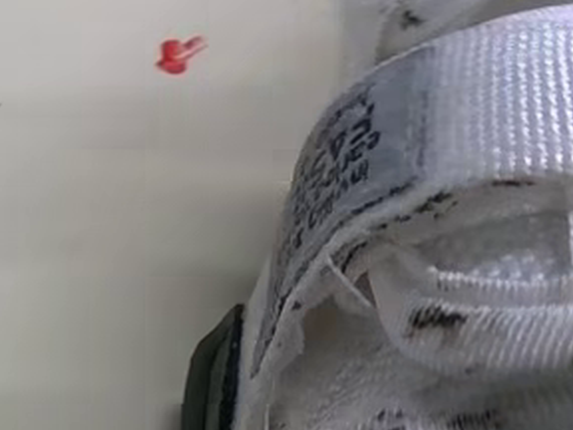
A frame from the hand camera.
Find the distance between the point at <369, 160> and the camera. 6.8 centimetres
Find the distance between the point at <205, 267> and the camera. 14.7 centimetres
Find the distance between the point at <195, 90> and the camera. 18.1 centimetres
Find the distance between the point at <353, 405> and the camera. 6.6 centimetres
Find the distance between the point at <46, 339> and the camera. 14.1 centimetres
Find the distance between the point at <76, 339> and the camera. 14.0 centimetres
